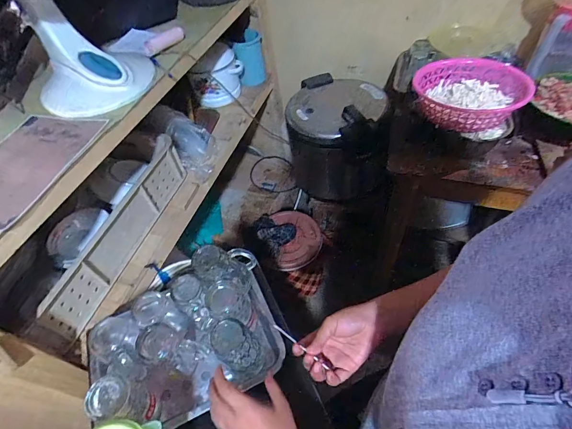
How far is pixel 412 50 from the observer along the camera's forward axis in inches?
47.07

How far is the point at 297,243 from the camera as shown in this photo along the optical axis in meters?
1.35

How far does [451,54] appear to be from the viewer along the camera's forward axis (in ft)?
4.05

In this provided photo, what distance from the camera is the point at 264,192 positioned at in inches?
67.09

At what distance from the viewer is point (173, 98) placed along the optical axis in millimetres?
1248

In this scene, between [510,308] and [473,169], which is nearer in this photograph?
[510,308]

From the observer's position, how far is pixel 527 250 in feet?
0.86

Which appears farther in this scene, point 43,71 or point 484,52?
point 484,52

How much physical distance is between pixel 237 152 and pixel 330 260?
0.76 m

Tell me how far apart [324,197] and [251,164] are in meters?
0.57

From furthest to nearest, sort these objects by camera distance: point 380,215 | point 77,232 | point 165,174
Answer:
point 380,215 > point 165,174 > point 77,232

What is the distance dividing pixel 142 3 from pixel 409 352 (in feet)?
3.99

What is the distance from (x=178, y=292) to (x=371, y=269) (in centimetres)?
110.0

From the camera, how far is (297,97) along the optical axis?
1.26 m

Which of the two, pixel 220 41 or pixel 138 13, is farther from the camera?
pixel 220 41

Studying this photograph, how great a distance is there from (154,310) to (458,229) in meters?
1.23

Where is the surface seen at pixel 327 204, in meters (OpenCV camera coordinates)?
(0.176, -0.043, 1.405)

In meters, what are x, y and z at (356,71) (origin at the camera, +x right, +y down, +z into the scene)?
(0.306, -0.626, 1.463)

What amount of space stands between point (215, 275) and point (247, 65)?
995 millimetres

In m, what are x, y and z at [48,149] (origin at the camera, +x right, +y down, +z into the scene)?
(-0.481, -0.133, 0.680)

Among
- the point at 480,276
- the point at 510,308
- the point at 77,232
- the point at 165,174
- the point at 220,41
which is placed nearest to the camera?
the point at 510,308

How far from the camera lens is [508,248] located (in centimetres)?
28.1

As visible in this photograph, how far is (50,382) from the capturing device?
2.105 ft
